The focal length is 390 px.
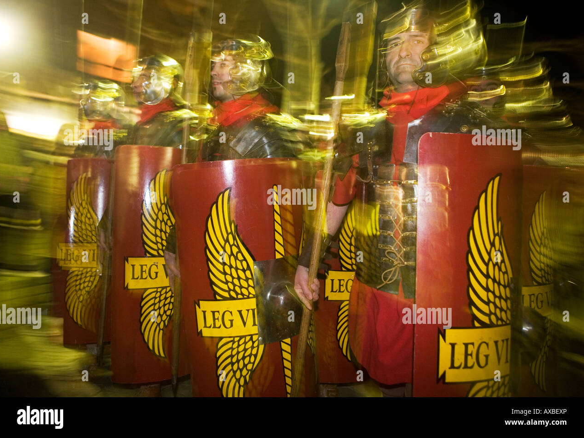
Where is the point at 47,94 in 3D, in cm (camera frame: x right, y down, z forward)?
(-161, -83, 261)

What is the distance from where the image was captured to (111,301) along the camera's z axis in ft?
6.62

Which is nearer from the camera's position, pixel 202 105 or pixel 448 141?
pixel 448 141

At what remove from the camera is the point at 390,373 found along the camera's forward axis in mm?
1281

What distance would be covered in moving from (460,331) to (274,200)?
736 mm

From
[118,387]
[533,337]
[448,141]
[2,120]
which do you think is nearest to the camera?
[448,141]

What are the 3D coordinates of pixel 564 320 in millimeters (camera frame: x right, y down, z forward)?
(1493, 557, 2165)

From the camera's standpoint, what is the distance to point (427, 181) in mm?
1156

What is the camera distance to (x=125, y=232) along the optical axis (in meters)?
1.96

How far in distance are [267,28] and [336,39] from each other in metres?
0.59

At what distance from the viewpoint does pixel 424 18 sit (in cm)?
130

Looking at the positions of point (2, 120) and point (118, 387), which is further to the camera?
point (2, 120)

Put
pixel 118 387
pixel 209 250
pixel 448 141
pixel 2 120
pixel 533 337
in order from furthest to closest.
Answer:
pixel 2 120 → pixel 118 387 → pixel 533 337 → pixel 209 250 → pixel 448 141

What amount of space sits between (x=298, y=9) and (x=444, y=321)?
75.6 inches

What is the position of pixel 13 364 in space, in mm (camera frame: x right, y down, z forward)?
(-1613, 842, 2284)

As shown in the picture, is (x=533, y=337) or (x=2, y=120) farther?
(x=2, y=120)

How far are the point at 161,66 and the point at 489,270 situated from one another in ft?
6.41

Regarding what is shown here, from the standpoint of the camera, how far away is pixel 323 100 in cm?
246

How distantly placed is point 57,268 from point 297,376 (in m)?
1.94

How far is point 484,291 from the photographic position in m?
1.16

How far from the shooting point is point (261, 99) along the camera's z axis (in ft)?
5.58

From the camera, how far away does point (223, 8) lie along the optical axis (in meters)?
1.79

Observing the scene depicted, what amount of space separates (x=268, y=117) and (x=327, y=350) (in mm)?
1255
